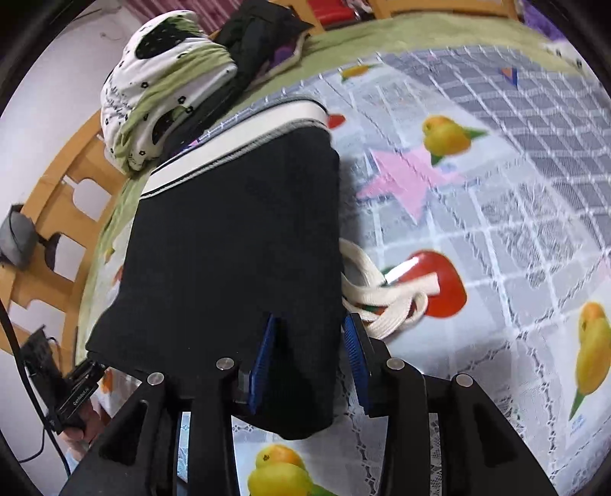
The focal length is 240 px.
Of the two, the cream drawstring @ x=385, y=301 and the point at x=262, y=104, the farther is the point at x=262, y=104.
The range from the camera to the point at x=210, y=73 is 430 millimetres.
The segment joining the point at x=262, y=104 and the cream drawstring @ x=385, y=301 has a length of 474 millimetres.
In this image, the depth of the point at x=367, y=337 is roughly 96 millimetres.
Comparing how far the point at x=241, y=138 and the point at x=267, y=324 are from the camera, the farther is the point at x=241, y=138.
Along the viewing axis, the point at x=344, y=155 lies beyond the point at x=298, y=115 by 51 millimetres.
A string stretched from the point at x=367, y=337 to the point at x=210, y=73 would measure 681 millimetres.
